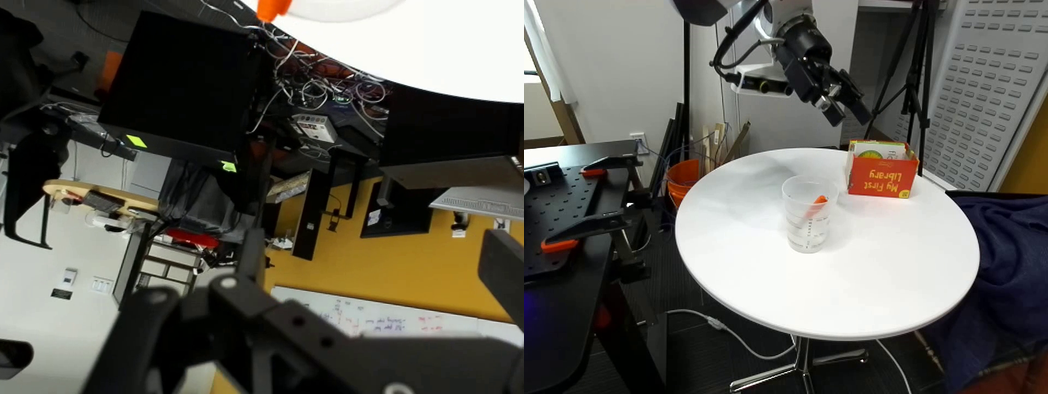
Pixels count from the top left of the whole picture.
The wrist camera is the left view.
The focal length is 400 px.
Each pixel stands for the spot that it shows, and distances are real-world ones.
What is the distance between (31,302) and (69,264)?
433mm

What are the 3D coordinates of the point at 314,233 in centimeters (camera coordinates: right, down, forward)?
(48.1, 33.0, 361.8)

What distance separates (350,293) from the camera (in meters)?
2.84

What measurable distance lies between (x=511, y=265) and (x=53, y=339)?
177.13 inches

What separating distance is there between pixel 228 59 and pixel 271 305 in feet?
5.98

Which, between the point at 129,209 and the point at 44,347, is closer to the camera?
the point at 129,209

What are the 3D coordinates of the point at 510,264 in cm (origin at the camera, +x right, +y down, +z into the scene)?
(8.5, 2.3, 13.1)

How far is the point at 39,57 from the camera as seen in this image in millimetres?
2512

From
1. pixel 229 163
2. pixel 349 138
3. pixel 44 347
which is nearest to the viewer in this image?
pixel 229 163

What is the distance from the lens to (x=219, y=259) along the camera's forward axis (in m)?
2.74

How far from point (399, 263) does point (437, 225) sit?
0.35m

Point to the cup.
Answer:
(350, 8)

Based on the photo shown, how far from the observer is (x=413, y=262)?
7.851 feet

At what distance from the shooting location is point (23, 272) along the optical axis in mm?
3893

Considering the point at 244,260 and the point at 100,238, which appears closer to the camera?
the point at 244,260

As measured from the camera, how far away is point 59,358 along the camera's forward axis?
3927 millimetres

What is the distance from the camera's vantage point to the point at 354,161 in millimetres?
3151

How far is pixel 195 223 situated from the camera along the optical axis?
200.5cm
